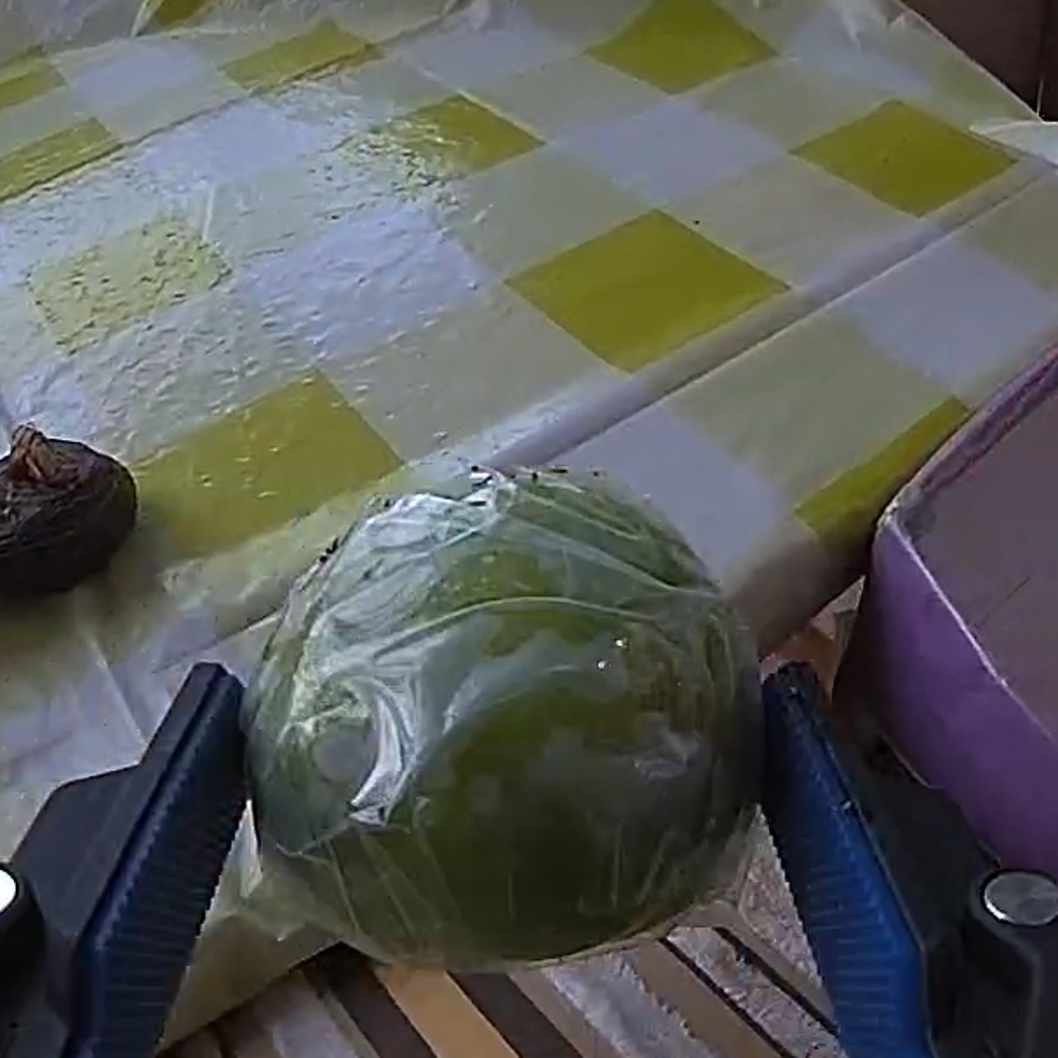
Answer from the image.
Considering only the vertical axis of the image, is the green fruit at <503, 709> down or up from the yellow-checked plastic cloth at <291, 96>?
down

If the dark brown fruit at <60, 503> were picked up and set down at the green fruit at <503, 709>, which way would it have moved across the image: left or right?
right

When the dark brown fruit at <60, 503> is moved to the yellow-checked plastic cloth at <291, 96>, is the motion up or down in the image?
up

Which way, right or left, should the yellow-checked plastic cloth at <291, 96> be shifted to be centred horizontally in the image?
right

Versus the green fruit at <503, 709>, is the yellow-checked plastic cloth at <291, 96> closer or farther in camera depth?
farther

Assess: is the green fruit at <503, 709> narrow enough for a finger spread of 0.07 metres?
yes

